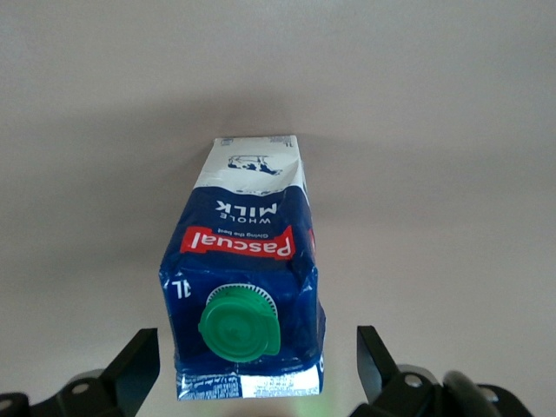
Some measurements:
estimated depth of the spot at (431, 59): 0.289 m
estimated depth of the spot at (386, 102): 0.303 m
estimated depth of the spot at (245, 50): 0.280 m
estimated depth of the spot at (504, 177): 0.340 m
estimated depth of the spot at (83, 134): 0.303 m
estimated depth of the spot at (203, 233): 0.167 m
